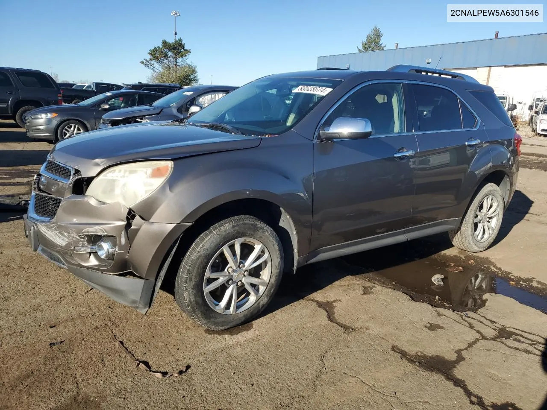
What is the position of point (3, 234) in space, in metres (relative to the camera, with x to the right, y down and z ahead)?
(-2.80, 0.31, 4.56)

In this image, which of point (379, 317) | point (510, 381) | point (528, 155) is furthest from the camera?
point (528, 155)

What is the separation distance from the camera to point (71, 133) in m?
10.9

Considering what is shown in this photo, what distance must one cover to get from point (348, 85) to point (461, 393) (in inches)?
94.5

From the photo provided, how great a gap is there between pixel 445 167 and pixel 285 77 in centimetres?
173

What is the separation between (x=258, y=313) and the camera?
3176mm

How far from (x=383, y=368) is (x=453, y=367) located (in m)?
0.46

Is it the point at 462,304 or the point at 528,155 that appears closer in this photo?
the point at 462,304

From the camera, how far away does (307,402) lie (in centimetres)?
240

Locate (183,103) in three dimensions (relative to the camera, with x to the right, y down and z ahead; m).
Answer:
(-1.82, -2.05, 8.92)

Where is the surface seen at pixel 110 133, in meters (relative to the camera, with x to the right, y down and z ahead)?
(-1.26, -0.55, 3.38)

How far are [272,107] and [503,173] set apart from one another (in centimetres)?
293

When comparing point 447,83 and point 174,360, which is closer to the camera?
point 174,360

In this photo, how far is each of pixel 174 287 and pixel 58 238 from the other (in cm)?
81

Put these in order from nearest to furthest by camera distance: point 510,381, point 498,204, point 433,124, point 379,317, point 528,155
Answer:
point 510,381 < point 379,317 < point 433,124 < point 498,204 < point 528,155

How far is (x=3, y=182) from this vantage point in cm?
680

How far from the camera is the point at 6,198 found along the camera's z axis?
5758 millimetres

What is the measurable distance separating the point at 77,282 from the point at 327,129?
7.83 feet

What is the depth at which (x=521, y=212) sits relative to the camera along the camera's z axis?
273 inches

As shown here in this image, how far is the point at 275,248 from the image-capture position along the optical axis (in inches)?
123

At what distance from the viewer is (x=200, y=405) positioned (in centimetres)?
234

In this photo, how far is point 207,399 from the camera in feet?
7.83
